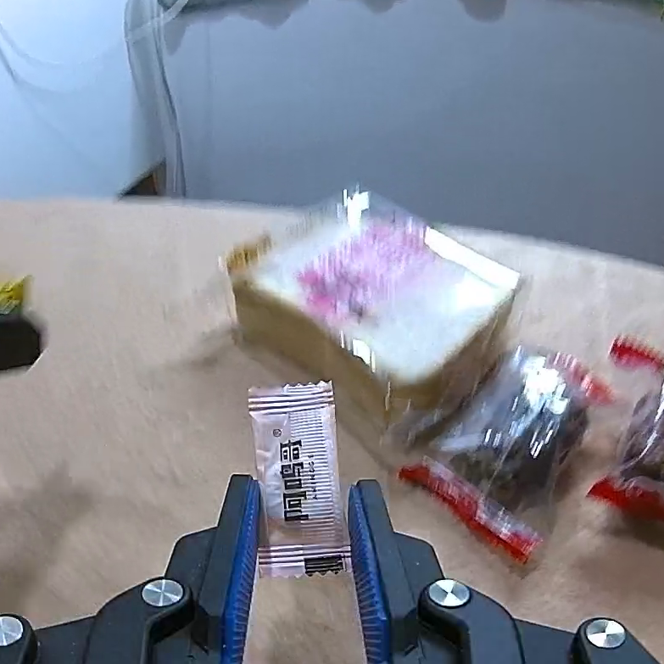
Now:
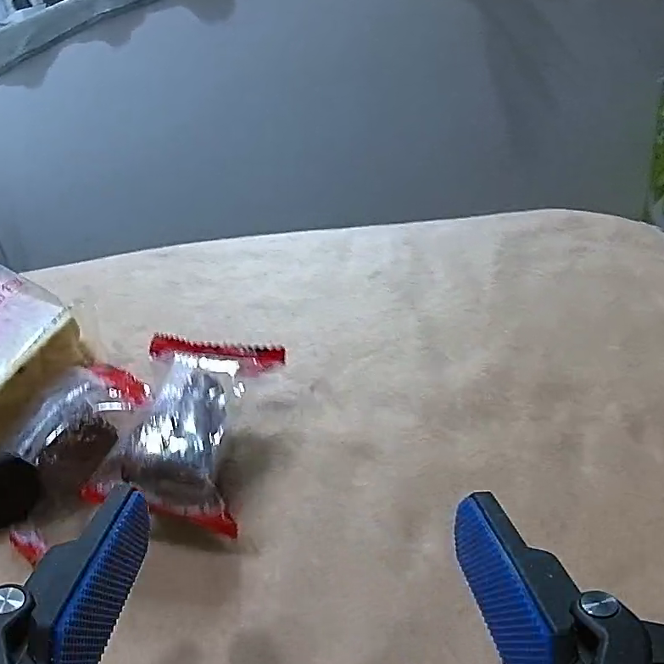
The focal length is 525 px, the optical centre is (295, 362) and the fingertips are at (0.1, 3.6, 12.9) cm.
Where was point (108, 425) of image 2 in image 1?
[587, 418]
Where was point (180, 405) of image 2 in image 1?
out of view
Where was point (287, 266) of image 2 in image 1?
[649, 296]
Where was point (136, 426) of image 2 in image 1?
[630, 427]
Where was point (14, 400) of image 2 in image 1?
[461, 367]
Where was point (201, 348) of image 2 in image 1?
out of view
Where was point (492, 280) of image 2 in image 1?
out of view
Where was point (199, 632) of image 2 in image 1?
out of view
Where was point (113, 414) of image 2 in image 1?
[588, 408]
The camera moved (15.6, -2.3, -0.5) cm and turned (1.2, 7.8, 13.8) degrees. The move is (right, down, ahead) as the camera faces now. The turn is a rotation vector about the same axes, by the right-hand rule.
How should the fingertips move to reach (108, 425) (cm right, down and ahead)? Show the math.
Match in image 1: (587, 418)
Lens distortion: too large to triangulate
Depth by eye ≈ 18.7 cm
Right of the camera ≈ -7.0 cm
Down from the camera ≈ 2.4 cm
From the fingertips = (right, down, depth) − fingertips = (-7.0, 2.4, 18.7) − (0.1, 3.6, 12.9) = (-7.1, -1.2, 5.8) cm
Between the fingers? no
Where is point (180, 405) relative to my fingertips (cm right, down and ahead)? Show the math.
Match in image 1: out of view, so can't triangulate
Depth by eye ≈ 17.3 cm
Right of the camera = (x − centre x) × depth / focal length = (180 − 295) × 17.3 / 525 = -3.8 cm
Down from the camera = (y − centre y) × depth / focal length = (405 − 362) × 17.3 / 525 = 1.4 cm
From the fingertips = (right, down, depth) − fingertips = (-3.8, 1.4, 17.3) − (0.1, 3.6, 12.9) = (-3.9, -2.2, 4.4) cm
Between the fingers? no
